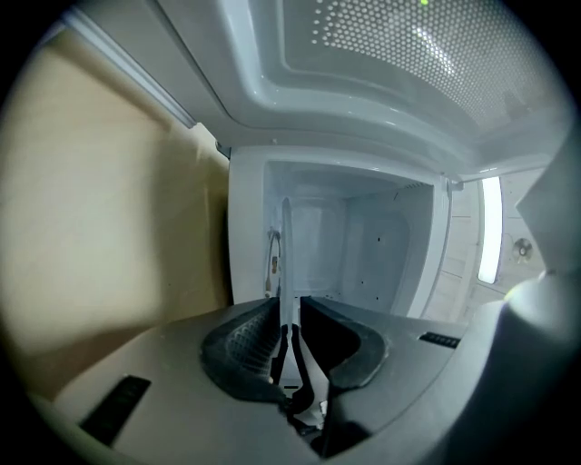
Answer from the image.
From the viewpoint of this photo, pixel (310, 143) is 4.2 inches away.
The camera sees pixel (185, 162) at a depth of 3.4 inches.
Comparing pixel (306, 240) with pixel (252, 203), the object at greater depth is pixel (306, 240).
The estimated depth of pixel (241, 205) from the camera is 4.2 inches.
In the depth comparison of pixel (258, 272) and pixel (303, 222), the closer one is pixel (258, 272).
